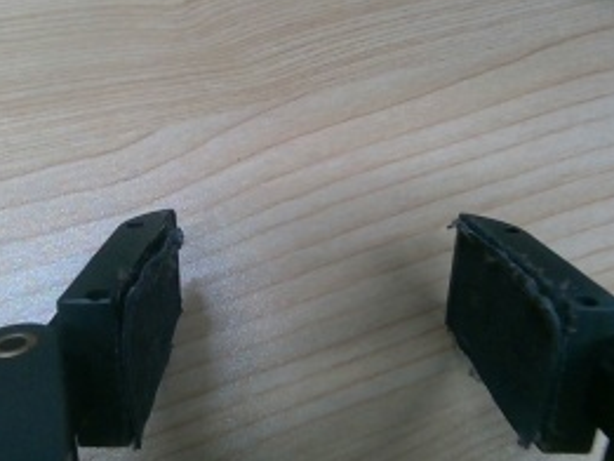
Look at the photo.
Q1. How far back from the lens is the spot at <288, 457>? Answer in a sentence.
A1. The spot at <288, 457> has a depth from the camera of 0.099 m.

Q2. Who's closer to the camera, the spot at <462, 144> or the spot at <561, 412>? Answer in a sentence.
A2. Out of the spot at <462, 144> and the spot at <561, 412>, closest to the camera is the spot at <561, 412>.

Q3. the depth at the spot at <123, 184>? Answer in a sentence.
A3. The distance from the camera to the spot at <123, 184> is 0.123 m.

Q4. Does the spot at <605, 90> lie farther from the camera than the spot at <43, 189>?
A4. yep

